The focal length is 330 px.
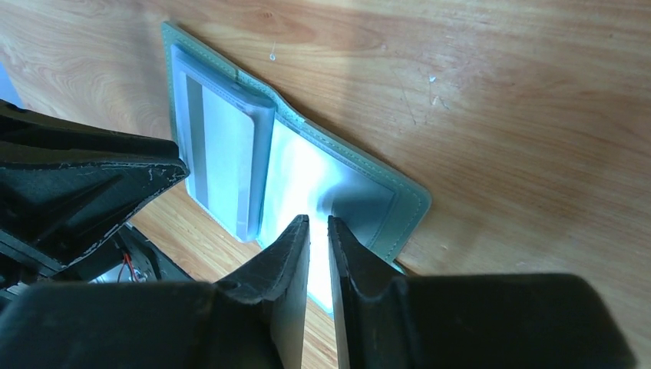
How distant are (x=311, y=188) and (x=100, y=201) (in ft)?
0.38

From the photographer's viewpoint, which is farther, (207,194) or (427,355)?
(207,194)

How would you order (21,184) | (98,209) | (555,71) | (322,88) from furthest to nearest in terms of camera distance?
(98,209)
(21,184)
(322,88)
(555,71)

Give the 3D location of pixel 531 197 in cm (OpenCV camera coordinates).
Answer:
(6.2, 0.4, 9.6)

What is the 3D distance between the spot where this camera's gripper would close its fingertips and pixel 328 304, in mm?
64

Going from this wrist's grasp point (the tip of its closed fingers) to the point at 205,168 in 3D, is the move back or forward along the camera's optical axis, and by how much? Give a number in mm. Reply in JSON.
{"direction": "forward", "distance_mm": 38}

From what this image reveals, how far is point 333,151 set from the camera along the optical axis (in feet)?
0.44

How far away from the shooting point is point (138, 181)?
0.18 m

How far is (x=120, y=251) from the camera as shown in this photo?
1.416ft

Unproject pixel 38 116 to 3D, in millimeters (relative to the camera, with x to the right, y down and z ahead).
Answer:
(-150, -35, 172)

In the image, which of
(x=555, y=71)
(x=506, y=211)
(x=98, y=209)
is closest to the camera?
(x=555, y=71)

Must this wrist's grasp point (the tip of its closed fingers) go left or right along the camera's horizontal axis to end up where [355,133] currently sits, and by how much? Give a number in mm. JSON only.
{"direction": "right", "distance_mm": 19}

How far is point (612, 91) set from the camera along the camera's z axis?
75 millimetres

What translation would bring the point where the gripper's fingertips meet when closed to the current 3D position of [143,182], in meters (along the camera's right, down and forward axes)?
(-0.093, -0.018, 0.032)

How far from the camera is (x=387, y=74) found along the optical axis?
108 mm

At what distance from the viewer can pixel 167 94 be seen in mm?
208

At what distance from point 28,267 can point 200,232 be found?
0.406ft

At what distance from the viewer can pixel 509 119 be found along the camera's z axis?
91 mm

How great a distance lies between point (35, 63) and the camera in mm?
366

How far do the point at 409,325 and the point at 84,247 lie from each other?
19.9cm

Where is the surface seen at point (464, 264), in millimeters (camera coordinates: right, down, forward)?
(53, 30, 121)

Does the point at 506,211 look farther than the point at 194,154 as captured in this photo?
No

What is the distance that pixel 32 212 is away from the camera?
15.8 cm

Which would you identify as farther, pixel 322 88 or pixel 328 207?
pixel 328 207

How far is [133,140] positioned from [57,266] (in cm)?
7.7

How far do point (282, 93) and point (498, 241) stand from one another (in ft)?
0.33

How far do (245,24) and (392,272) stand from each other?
0.12 metres
